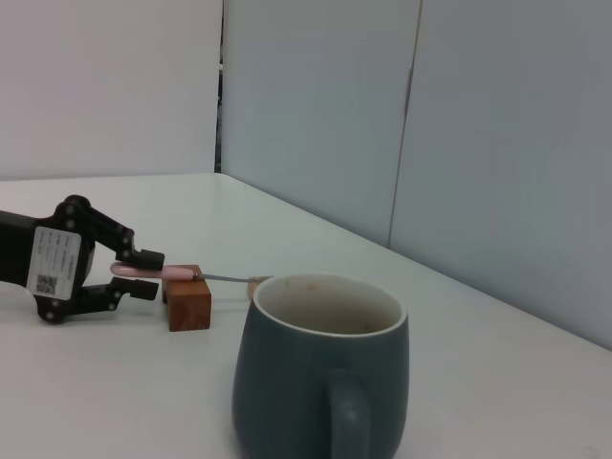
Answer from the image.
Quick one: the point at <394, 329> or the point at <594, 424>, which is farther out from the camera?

My answer is the point at <594, 424>.

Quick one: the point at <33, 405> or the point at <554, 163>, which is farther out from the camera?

My answer is the point at <554, 163>.

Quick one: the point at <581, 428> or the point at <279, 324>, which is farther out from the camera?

My answer is the point at <581, 428>.

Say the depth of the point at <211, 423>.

Somewhere near 32.9 centimeters.

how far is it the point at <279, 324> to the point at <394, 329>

It's about 5.3 centimeters.

